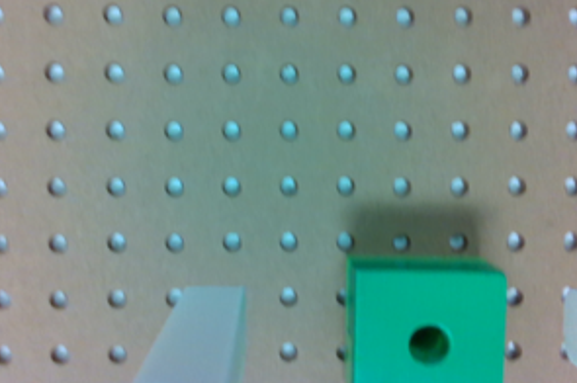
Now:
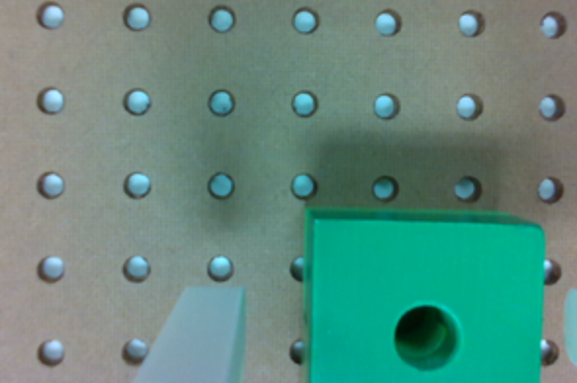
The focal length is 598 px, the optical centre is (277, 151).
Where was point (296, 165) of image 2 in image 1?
[339, 227]
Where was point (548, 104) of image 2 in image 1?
[514, 182]
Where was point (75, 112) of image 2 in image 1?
[190, 193]
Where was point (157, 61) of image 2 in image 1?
[245, 158]
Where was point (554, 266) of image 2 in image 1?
[519, 293]
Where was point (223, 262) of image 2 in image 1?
[290, 293]
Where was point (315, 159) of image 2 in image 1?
[353, 223]
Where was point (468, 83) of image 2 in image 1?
[458, 170]
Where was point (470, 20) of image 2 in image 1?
[459, 127]
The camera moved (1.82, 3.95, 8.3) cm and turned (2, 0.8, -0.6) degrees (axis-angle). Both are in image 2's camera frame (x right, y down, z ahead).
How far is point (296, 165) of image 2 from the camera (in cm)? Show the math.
Same point in image 1: (339, 227)
Lens distortion: small
Without the rotation = (339, 227) rotated by (-2, -0.8, 0.6) degrees = (330, 249)
Shift in y = 249 - 165 = 84 px
Pixels from centre = 249 - 151 = 98 px
Depth = (focal length · move down - pixels from centre · move ahead) / shift = (598 · 3.95 - 98 · 8.3) / 84 = (2362.1 - 813.4) / 84 = 1548.7 / 84 = 18.4 cm
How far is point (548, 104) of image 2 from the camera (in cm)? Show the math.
Same point in image 1: (514, 182)
Lens distortion: small
Without the rotation = (514, 182) rotated by (-2, -0.8, 0.6) degrees = (505, 205)
Shift in y = 205 - 104 = 101 px
Pixels from centre = 205 - 151 = 54 px
Depth = (focal length · move down - pixels from centre · move ahead) / shift = (598 · 3.95 - 54 · 8.3) / 101 = (2362.1 - 448.2) / 101 = 1913.9 / 101 = 18.9 cm
